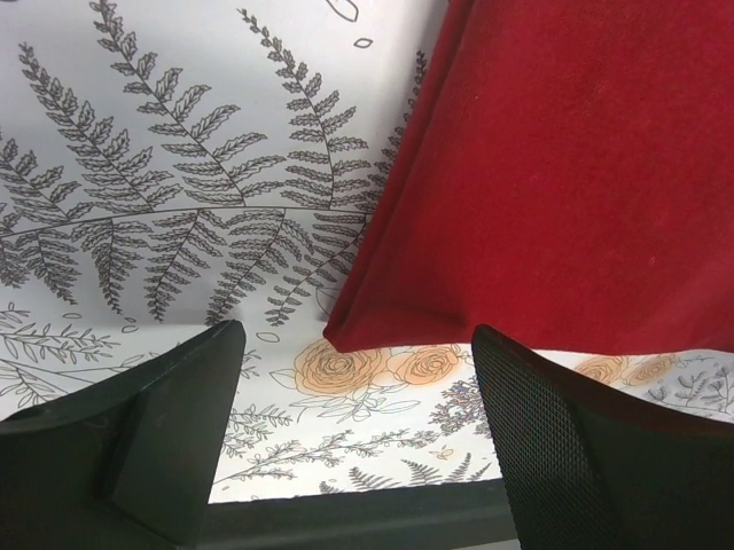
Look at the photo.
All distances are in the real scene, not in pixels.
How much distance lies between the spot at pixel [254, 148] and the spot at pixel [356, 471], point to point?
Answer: approximately 19.5 centimetres
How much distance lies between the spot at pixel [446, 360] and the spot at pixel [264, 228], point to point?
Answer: approximately 10.7 centimetres
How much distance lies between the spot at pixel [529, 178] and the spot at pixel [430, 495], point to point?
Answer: approximately 23.9 centimetres
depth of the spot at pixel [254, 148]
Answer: approximately 11.8 centimetres
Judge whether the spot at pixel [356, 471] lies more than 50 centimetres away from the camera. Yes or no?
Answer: no
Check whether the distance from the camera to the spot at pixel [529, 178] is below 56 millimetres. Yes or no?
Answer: no
